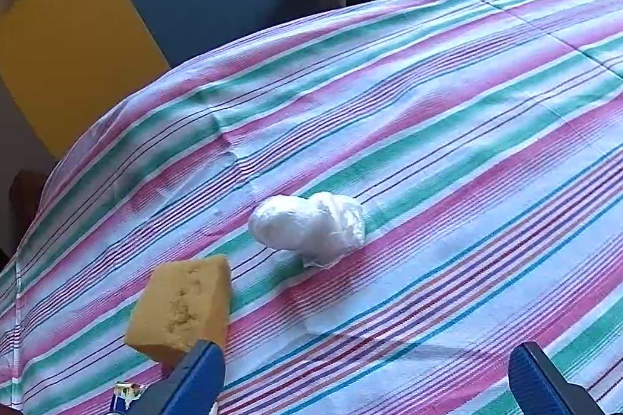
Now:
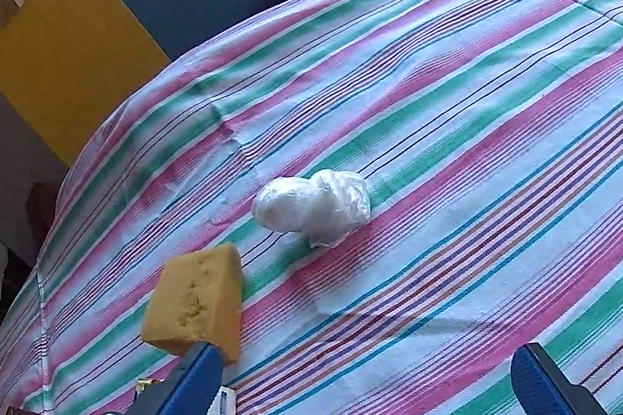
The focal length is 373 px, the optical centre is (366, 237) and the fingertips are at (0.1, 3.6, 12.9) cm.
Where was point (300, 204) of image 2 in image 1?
[299, 223]
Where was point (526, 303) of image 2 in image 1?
[511, 334]
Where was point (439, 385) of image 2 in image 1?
[424, 408]
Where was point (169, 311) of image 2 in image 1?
[157, 317]
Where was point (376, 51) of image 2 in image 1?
[380, 79]
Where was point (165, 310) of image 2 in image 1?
[153, 315]
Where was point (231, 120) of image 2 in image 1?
[229, 133]
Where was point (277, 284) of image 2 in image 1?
[267, 300]
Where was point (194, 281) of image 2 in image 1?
[183, 289]
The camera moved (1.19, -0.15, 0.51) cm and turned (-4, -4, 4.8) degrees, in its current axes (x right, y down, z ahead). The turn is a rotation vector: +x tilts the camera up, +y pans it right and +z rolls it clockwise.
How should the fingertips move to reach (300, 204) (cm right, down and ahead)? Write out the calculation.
Same point in image 1: (299, 223)
Lens distortion: small
Without the rotation = (299, 223) rotated by (4, 4, -4.8) degrees = (323, 202)
Parallax in x = 323 - 300 = 23 px
Pixels from centre = 323 - 366 = -43 px
Depth = (focal length * move right - pixels from centre * move ahead) / parallax = (373 * 1.19 - (-43) * 0.51) / 23 = (443.87 - (-21.93)) / 23 = 465.8 / 23 = 20.3 cm
Right of the camera = (x - centre x) * depth / focal length = (300 - 366) * 20.3 / 373 = -3.6 cm
Down from the camera = (y - centre y) * depth / focal length = (204 - 237) * 20.3 / 373 = -1.8 cm
Offset = (right, down, depth) - fingertips = (-3.6, -1.8, 20.3) - (0.1, 3.6, 12.9) = (-3.7, -5.4, 7.4) cm
Would the fingertips close on that exact spot? no
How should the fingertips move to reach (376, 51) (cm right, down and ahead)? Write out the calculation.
Same point in image 1: (380, 79)
Lens distortion: too large to triangulate
Depth by eye ≈ 29.6 cm
Right of the camera ≈ 0.9 cm
Down from the camera ≈ -16.3 cm
Offset = (right, down, depth) - fingertips = (0.9, -16.3, 29.6) - (0.1, 3.6, 12.9) = (0.8, -19.9, 16.7) cm
Would the fingertips close on that exact spot? no
